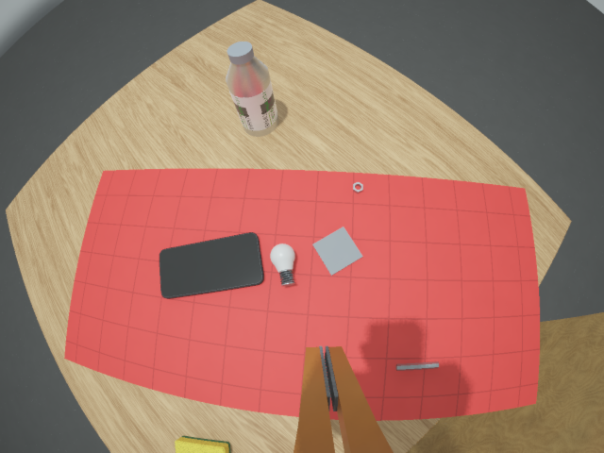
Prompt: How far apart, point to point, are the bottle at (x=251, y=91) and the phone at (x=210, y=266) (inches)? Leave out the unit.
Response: 8.8

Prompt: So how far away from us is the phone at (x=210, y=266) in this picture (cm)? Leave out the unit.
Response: 37.6

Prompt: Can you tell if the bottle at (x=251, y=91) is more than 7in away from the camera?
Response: yes

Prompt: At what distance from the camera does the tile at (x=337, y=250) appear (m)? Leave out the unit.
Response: 0.376

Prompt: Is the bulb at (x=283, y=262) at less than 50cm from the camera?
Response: yes

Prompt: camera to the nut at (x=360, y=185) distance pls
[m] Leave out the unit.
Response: 0.403

